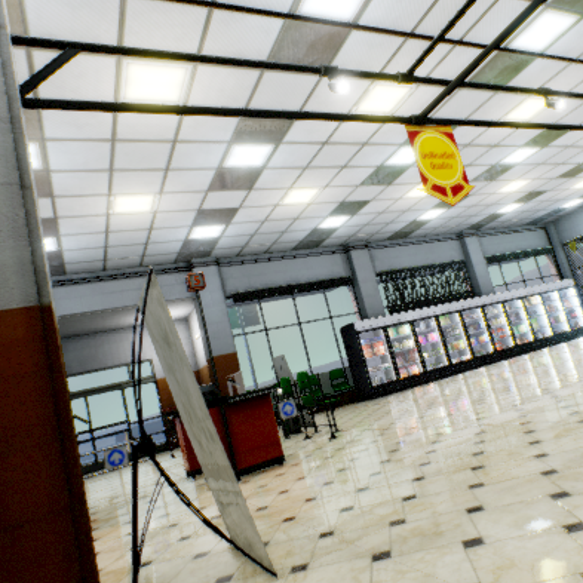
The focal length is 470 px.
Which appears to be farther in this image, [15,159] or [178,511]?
[178,511]

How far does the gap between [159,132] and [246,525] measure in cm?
621

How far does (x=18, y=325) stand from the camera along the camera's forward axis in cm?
231

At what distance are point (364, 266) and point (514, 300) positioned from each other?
6.07 meters

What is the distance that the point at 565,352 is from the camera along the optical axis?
11803mm

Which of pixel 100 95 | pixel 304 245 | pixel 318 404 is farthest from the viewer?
pixel 304 245

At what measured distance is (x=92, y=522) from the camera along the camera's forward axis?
18.1ft

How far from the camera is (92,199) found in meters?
8.89

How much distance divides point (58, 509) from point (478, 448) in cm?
313

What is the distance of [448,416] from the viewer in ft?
20.4

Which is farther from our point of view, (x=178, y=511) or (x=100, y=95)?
(x=100, y=95)

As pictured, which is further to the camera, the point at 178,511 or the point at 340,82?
the point at 178,511

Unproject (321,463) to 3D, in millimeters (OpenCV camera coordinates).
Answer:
(351, 1928, 5266)

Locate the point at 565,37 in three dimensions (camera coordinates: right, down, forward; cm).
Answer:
(426, -392, 704)

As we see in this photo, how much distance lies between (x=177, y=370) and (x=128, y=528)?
106 inches

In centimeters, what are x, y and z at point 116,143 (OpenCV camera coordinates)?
(-255, -219, 734)

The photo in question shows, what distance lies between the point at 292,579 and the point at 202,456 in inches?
38.1

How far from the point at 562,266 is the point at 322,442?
55.3 ft

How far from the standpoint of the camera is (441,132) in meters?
4.35

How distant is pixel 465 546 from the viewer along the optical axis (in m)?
2.07

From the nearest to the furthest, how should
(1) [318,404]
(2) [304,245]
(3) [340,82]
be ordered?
(3) [340,82], (1) [318,404], (2) [304,245]

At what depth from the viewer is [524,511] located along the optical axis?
227 centimetres

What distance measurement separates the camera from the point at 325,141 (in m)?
8.63
